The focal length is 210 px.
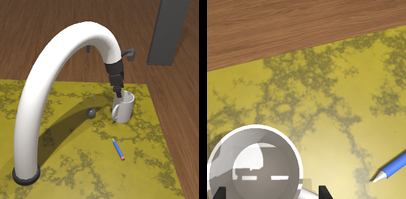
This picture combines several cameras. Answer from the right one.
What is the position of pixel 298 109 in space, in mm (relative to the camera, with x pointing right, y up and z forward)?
(-13, -15, 313)

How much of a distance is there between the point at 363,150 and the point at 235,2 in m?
1.400

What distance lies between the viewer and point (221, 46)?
125.3 cm

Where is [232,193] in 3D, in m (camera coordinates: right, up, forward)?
(-0.083, -0.106, 0.228)

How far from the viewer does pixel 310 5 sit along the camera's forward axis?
1444 mm

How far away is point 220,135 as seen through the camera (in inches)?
11.16

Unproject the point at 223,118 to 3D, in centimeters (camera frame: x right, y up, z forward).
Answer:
(-11.9, -2.7, 29.2)

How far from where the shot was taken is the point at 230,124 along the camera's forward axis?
0.290m

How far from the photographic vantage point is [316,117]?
1.027 feet

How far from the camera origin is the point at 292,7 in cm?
141.9

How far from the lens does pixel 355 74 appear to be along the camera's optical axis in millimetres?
345

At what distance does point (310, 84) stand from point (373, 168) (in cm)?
14.6

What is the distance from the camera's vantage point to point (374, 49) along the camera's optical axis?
1.199 feet

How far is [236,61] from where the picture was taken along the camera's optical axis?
1237 millimetres

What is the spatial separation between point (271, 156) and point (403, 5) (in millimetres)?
1612

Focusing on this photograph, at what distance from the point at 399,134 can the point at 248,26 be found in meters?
1.238
